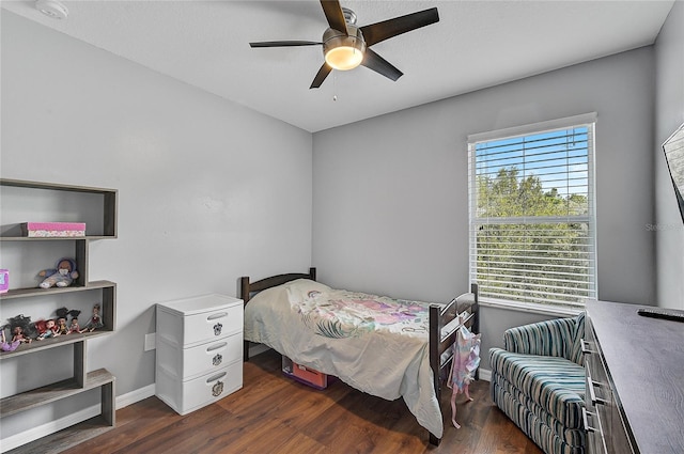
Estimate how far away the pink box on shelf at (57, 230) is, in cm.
190.5
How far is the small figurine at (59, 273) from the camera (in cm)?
203.3
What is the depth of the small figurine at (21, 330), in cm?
190.6
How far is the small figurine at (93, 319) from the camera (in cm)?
222.1
